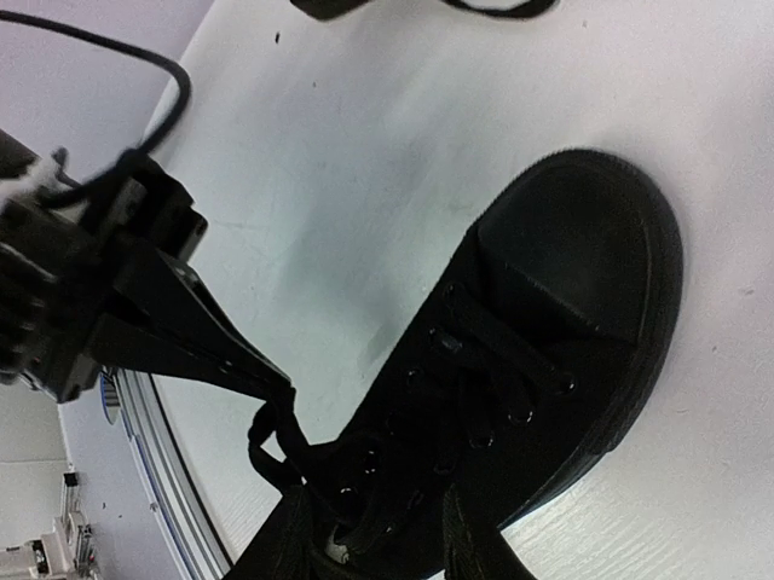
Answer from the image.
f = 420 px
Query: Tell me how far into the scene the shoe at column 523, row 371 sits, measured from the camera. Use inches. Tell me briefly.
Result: Approximately 4.7in.
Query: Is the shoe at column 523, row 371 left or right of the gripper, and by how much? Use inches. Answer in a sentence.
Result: My estimate is 1.6in to the right.
